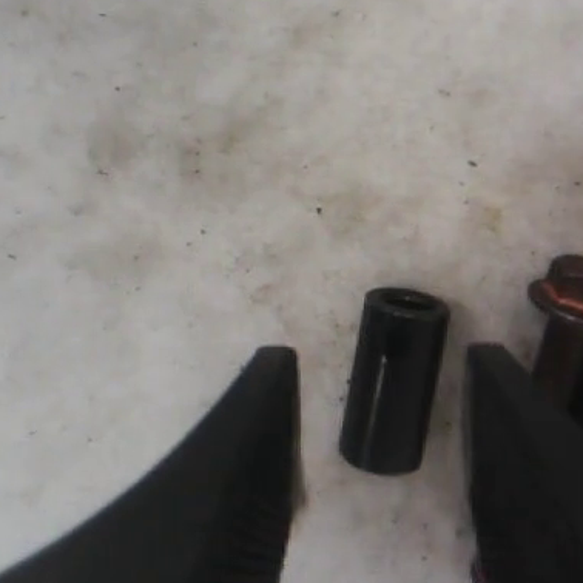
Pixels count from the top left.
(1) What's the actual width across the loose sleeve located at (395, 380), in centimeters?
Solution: Looks like 1.7 centimeters.
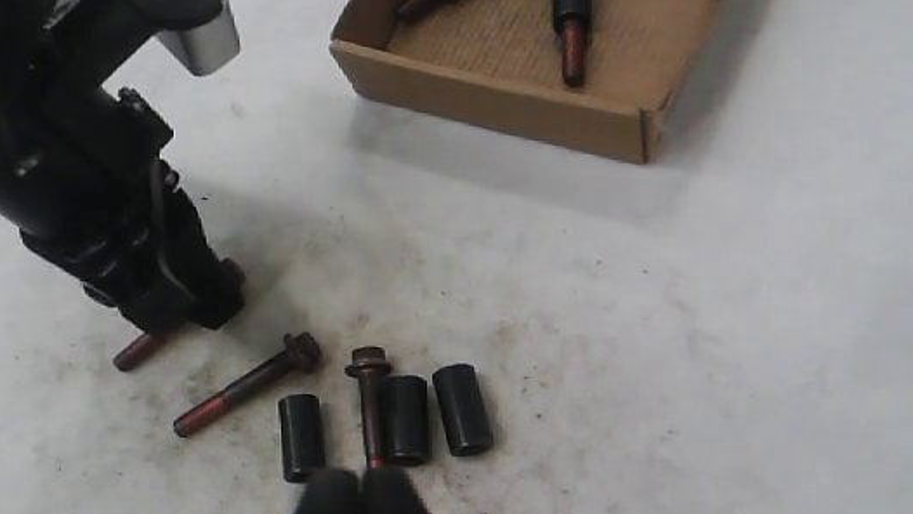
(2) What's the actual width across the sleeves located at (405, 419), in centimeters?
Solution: Looks like 1.7 centimeters.
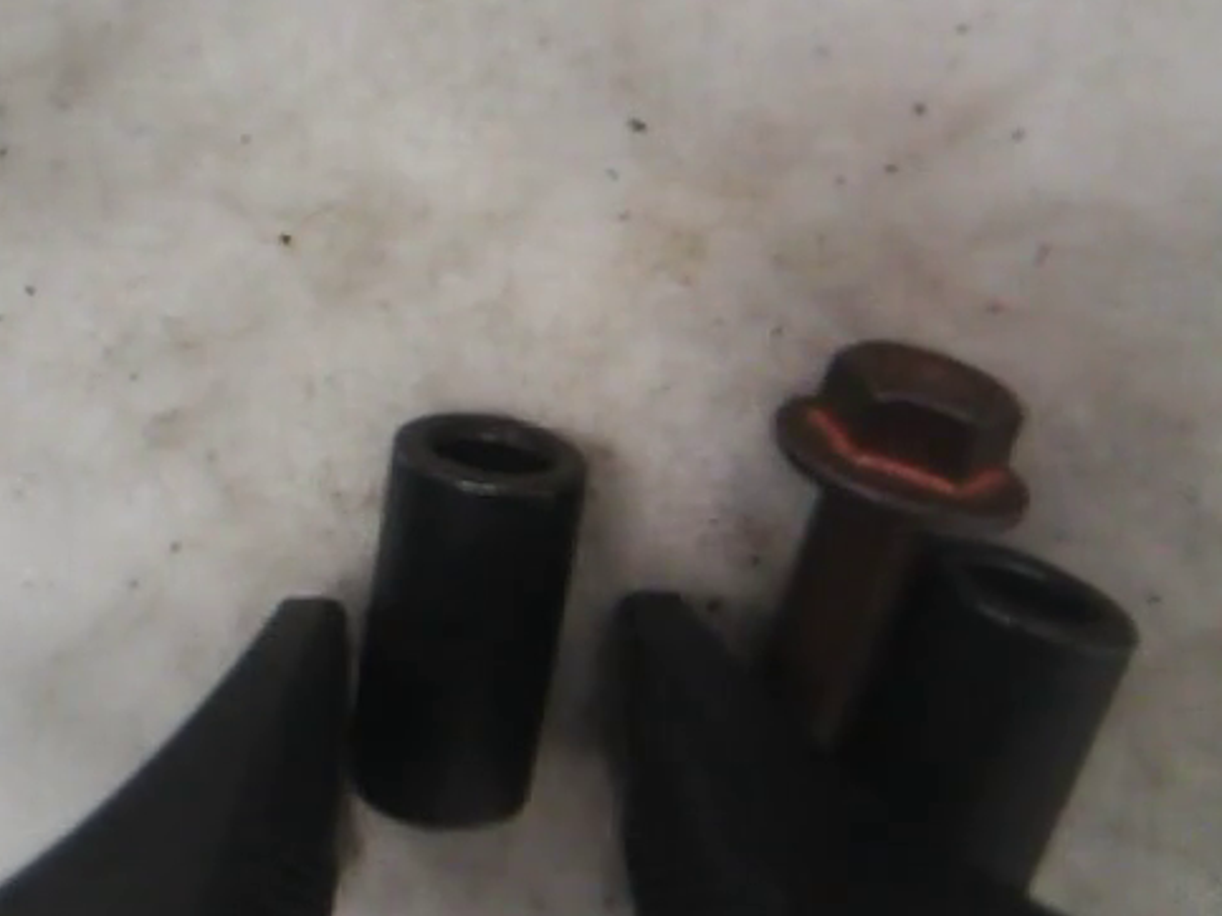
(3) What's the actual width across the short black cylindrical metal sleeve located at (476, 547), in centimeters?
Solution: Looks like 1.7 centimeters.
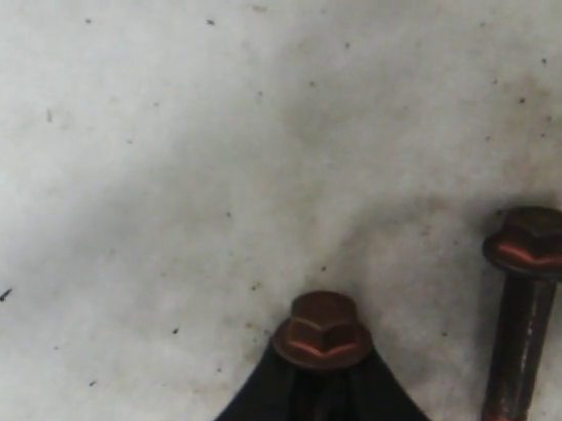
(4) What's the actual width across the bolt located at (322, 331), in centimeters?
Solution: Looks like 1.7 centimeters.
